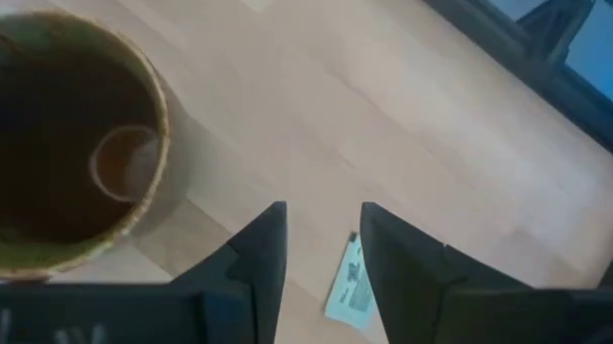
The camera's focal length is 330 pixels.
**Question:** If the sachet at [351, 290] and the mug at [59, 142] were accidentally swapped, on which side of the mug at [59, 142] would the sachet at [351, 290] then be, right or left?
(A) right
(B) left
**Answer:** B

**Question:** Which way would you flick the mug at [59, 142], right or left from the camera's view, to shrink its gap to the sachet at [351, 290]?
(A) left
(B) right
**Answer:** B

